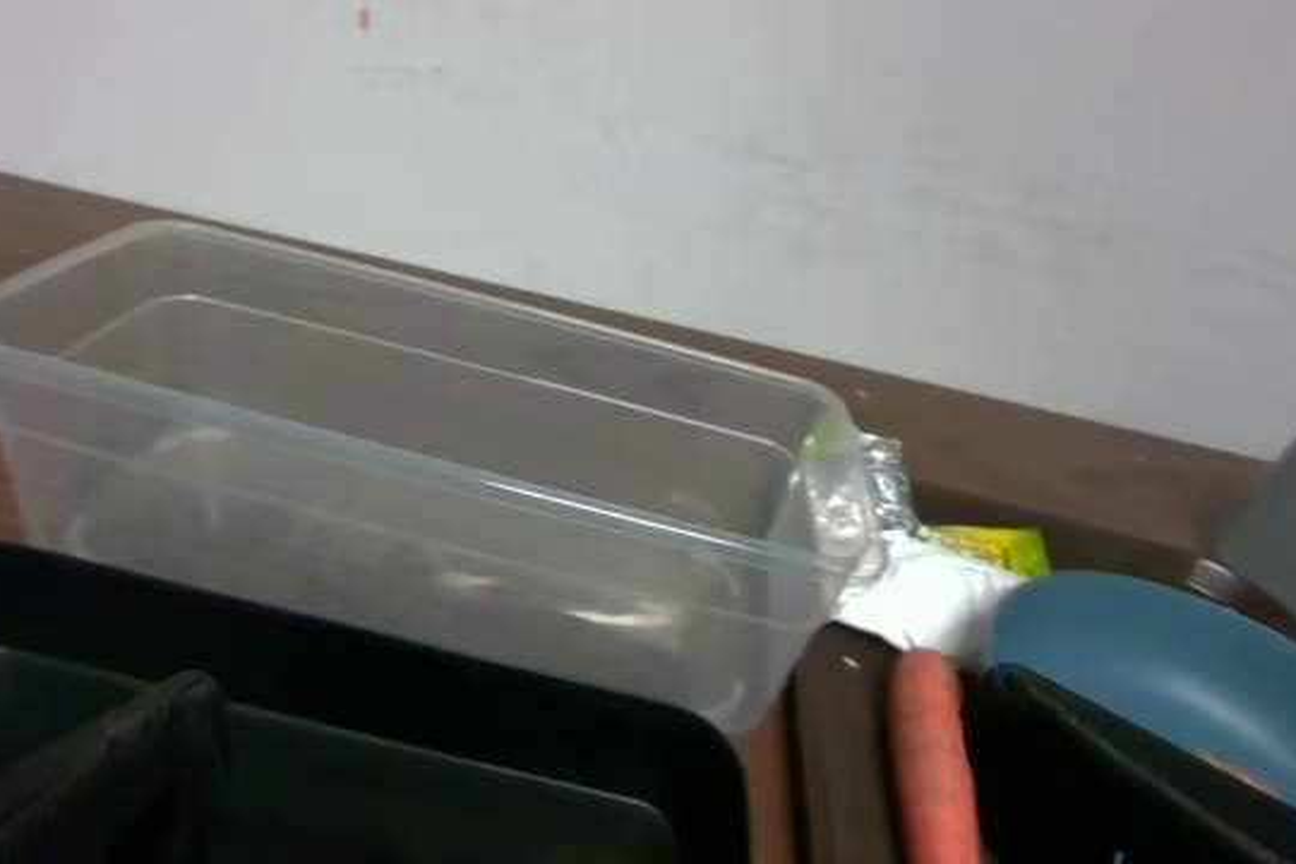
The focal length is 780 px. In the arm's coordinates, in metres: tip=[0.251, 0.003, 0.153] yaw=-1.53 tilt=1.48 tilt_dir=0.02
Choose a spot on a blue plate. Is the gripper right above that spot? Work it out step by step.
Blue plate: pixel (1184, 668)
Going straight down, the gripper lands: below the image
Gap right in the image ≈ 0.305 m
Gap up in the image ≈ 0.180 m
Image right, in the arm's axes = (cos(yaw), sin(yaw)) = (cos(-1.53), sin(-1.53)) = (0.041, -0.999)
Image up, in the arm's axes = (-sin(yaw), cos(yaw)) = (0.999, 0.041)
Move = gap right * image right + gap up * image up = 0.305 * (0.041, -0.999) + 0.180 * (0.999, 0.041) = (0.192, -0.297) m
Goal = tip + move = (0.251, 0.003) + (0.192, -0.297) = (0.443, -0.294) m
Distance to move = sqrt(0.192^2 + (-0.297)^2) = 0.354 m
Lined up (within 0.02 m)? 0.354 >= 0.02, so no
